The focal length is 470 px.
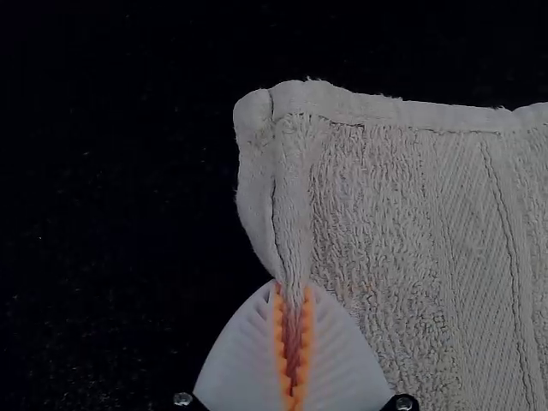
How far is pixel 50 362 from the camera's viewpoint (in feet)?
0.333

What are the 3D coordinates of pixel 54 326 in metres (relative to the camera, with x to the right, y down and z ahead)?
(-0.064, 0.030, 0.105)

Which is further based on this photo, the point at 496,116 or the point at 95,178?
the point at 496,116

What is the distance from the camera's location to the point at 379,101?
0.437ft

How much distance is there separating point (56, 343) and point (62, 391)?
0.043 ft

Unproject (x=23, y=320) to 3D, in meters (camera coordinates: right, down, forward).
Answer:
(-0.075, 0.029, 0.104)

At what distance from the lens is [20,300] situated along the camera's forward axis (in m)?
0.105

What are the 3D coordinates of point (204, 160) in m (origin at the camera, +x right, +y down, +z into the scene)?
(-0.025, -0.014, 0.120)

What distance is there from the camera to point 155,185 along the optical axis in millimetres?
117

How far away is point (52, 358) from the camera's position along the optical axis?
102mm

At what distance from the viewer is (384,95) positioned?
0.133 m

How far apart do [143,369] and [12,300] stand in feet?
0.142

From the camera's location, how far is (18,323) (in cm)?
10.3

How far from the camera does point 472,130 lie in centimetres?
13.8

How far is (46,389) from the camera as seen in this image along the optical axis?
99 millimetres

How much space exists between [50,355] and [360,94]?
0.114m

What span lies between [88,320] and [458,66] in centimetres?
13.3
